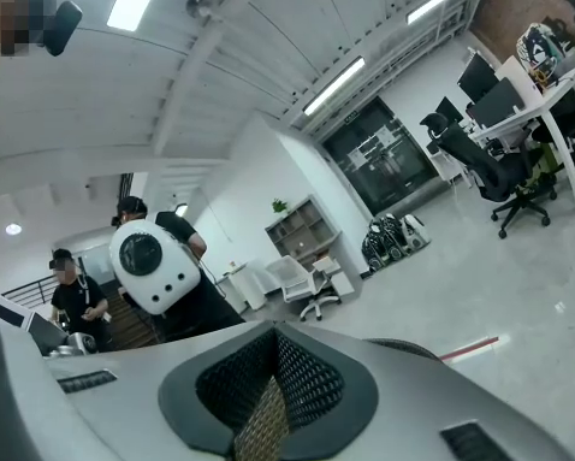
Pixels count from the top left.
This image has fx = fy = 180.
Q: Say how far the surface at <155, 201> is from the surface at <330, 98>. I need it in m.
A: 3.50 m.
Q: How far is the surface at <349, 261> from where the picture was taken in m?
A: 1.98 m.
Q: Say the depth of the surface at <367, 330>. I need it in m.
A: 1.17 m.
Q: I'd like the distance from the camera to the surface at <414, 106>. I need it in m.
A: 2.80 m.
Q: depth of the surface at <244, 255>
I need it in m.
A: 2.80 m.
